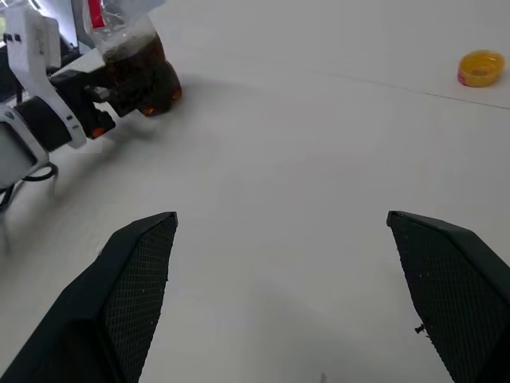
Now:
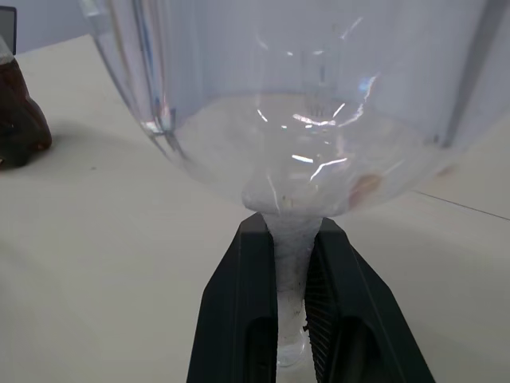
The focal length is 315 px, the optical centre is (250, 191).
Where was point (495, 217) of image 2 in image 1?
out of view
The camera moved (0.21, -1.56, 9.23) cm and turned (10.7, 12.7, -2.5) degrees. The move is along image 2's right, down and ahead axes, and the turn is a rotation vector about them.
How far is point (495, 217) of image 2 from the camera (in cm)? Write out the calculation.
In image 1: out of view, so can't triangulate
Depth by eye: about 17.2 cm
